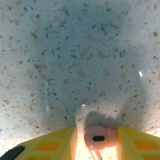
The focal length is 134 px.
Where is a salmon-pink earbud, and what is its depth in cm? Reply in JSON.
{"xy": [99, 137], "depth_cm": 8.2}
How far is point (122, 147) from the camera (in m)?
0.071
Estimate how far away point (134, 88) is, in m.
0.077
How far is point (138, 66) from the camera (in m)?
0.071
